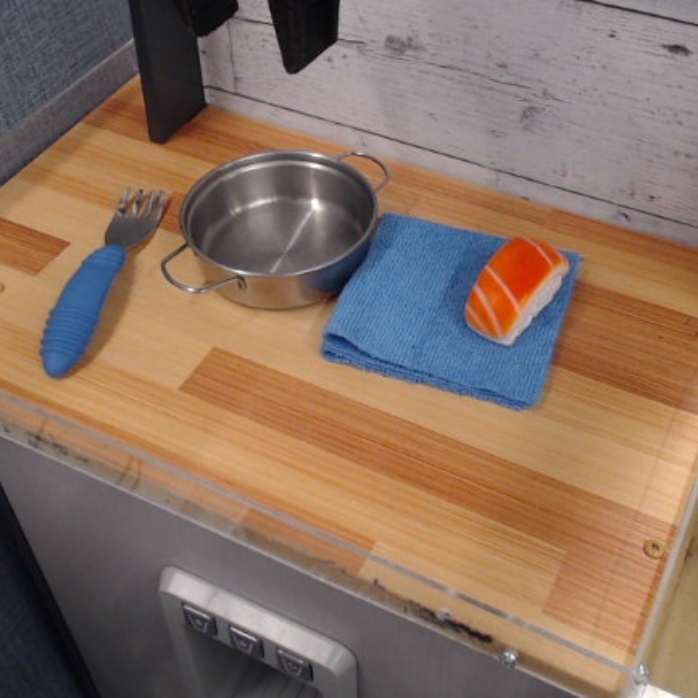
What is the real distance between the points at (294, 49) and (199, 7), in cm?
6.0
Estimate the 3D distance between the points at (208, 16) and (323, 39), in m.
0.058
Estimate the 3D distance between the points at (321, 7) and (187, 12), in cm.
6.3
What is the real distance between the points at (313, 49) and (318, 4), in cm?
1.8
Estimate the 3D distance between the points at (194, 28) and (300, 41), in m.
0.066
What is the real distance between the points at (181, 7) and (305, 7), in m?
0.074
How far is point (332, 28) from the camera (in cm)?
39.7
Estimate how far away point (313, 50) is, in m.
0.397
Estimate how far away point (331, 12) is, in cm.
39.1
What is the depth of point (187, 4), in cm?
41.0
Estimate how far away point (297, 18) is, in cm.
37.0
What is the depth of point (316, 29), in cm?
39.3
